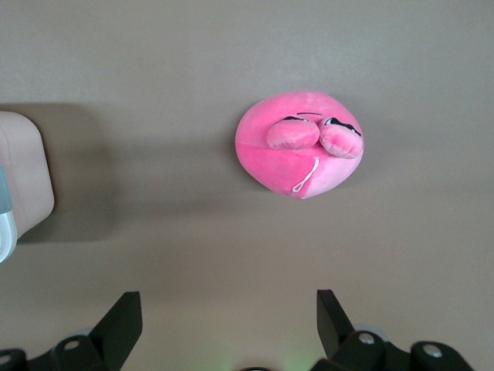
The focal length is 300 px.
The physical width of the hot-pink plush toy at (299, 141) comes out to 16 centimeters.
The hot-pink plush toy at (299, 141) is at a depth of 32 centimeters.
